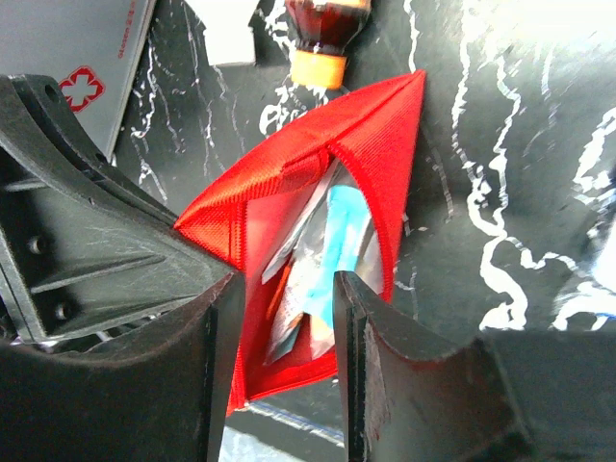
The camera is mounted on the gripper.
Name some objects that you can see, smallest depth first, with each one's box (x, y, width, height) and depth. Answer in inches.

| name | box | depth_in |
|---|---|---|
| clear plastic packet | [267, 170, 115, 193] | 7.0 |
| brown bottle | [286, 0, 85, 90] | 7.4 |
| white plastic bottle | [186, 0, 73, 66] | 8.7 |

